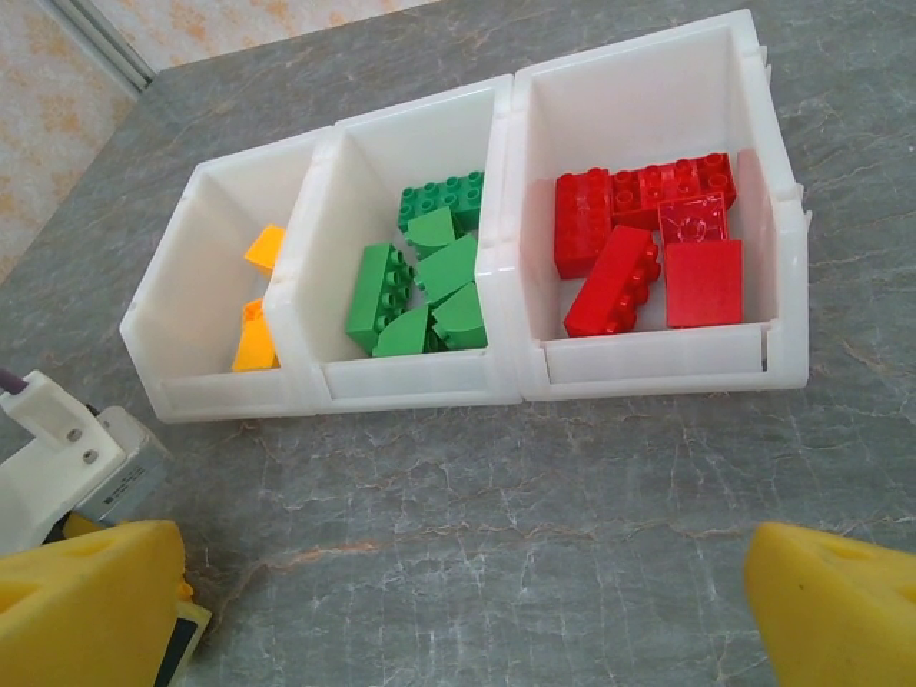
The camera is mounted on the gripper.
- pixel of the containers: (417, 384)
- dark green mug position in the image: Not in this picture
